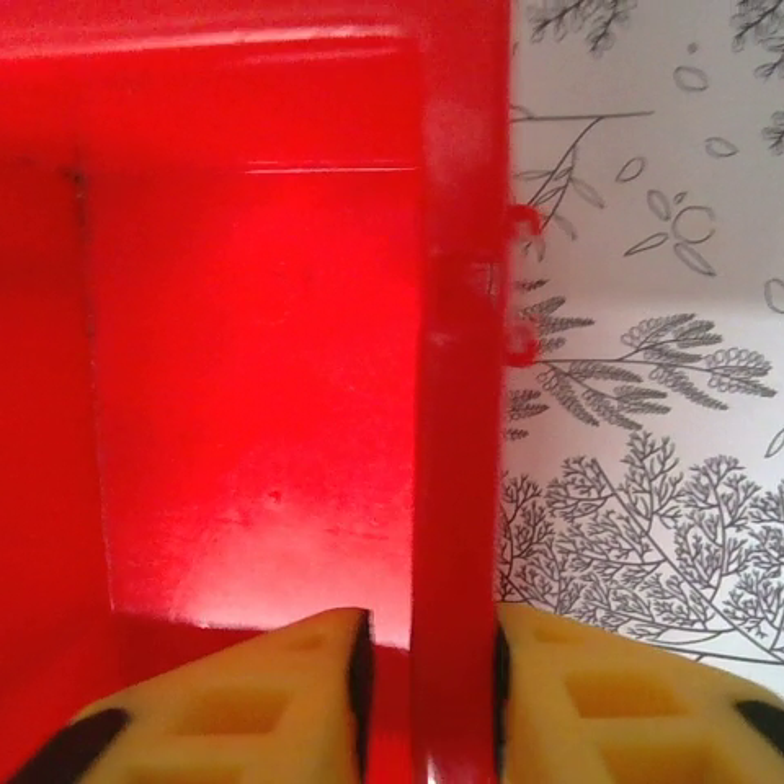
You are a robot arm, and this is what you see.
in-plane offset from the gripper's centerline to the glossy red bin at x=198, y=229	Left by 5.3 cm / up by 4.3 cm.
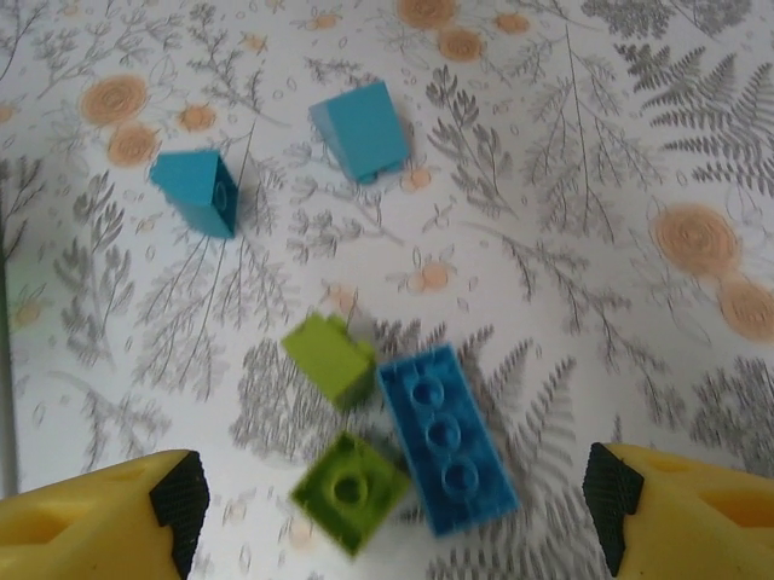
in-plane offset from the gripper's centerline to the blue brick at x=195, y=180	Left by 8.9 cm / up by 2.6 cm.
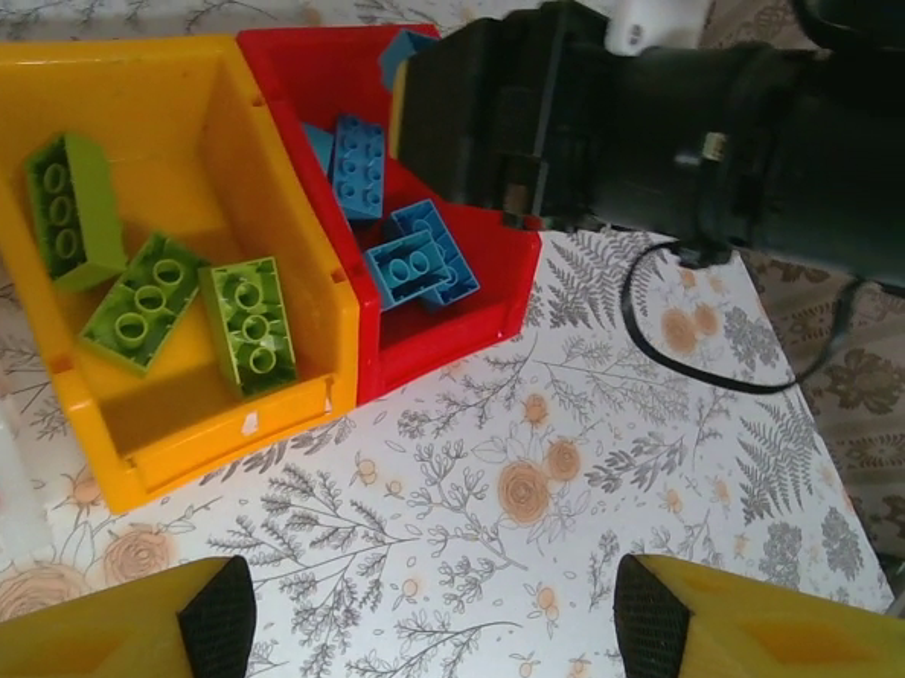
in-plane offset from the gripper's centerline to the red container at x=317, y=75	Left by 5.8 cm / up by 7.4 cm.
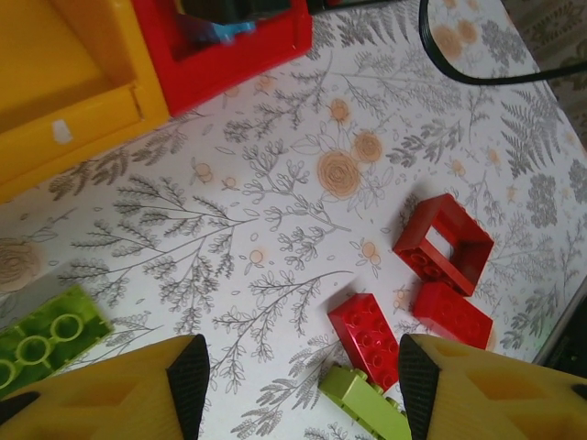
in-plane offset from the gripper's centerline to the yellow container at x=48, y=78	Left by 15.1 cm / up by 5.6 cm.
